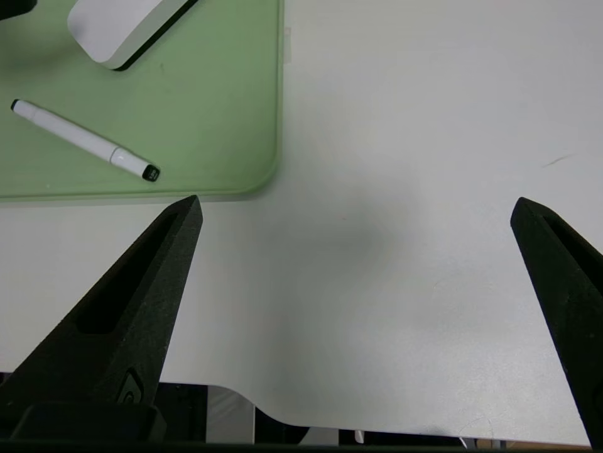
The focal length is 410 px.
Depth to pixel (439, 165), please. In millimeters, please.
293
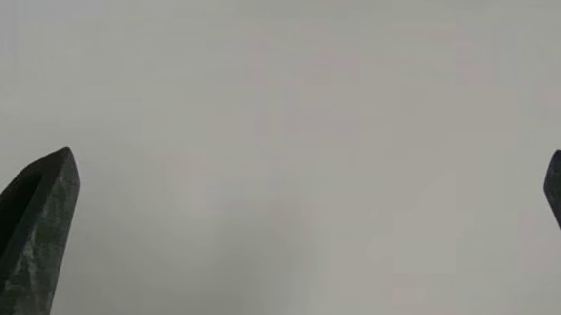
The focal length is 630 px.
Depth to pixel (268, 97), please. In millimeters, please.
361
